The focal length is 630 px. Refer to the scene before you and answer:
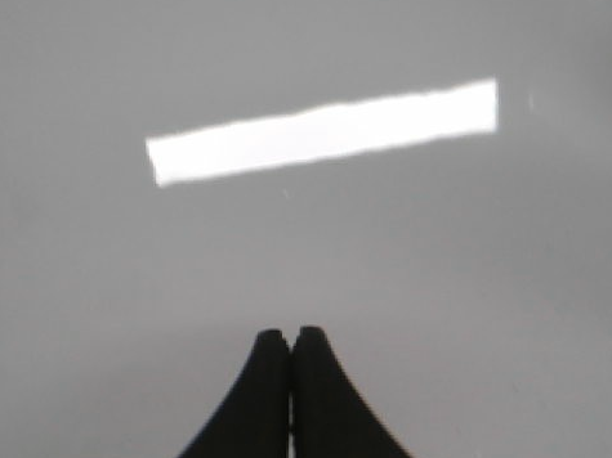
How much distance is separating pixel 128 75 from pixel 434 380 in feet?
0.547

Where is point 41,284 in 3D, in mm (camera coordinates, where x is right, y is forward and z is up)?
(-95, 227, -20)

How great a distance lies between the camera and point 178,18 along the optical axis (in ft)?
0.862

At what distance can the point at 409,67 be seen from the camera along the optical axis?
0.820 feet

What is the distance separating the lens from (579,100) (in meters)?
0.241

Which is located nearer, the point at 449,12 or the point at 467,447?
the point at 467,447

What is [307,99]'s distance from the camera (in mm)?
247

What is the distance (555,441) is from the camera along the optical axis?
0.659 ft

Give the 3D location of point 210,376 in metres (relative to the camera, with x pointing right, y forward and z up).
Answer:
(-0.032, 0.213, -0.049)

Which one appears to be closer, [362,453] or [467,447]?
[362,453]

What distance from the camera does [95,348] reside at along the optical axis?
0.218 m

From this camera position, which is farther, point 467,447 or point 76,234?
point 76,234

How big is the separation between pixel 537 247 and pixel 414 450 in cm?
8.1

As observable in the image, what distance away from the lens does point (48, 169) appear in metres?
0.243

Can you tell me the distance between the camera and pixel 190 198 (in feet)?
0.773

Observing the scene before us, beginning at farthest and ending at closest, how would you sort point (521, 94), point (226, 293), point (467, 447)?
1. point (521, 94)
2. point (226, 293)
3. point (467, 447)

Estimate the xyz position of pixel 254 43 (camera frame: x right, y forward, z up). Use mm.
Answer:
(-21, 257, 77)

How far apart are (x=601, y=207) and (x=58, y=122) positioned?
20.7 centimetres

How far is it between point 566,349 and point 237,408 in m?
0.157

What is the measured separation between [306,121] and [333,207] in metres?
0.038

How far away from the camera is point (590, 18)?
9.97 inches

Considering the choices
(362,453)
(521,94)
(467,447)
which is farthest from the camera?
(521,94)

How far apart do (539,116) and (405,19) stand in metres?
0.066
